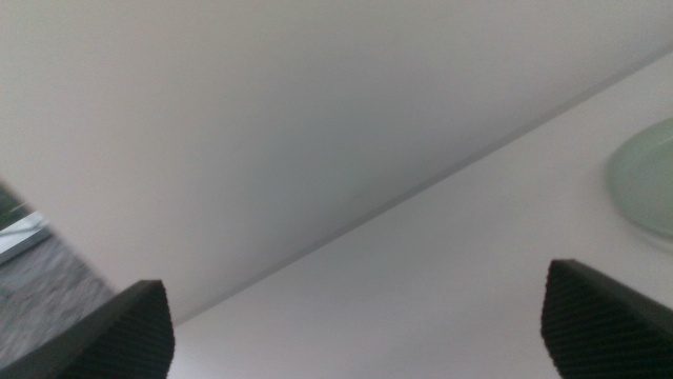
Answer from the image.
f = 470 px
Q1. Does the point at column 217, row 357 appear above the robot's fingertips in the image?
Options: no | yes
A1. no

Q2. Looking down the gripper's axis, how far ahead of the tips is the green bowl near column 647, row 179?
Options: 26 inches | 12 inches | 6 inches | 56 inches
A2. 12 inches

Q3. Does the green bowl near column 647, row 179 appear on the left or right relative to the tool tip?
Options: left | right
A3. right

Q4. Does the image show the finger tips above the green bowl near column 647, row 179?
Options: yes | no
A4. no

